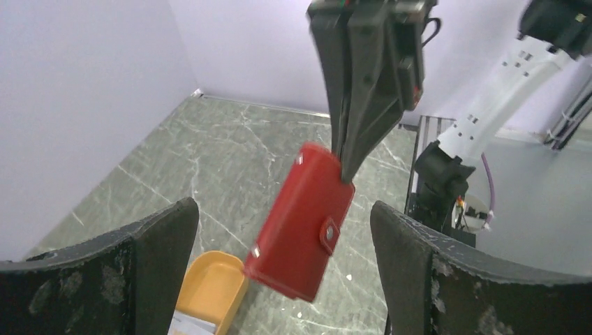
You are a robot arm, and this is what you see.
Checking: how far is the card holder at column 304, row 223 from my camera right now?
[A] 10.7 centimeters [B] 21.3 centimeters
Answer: [B]
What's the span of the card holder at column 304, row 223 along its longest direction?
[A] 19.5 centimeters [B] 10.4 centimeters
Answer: [B]
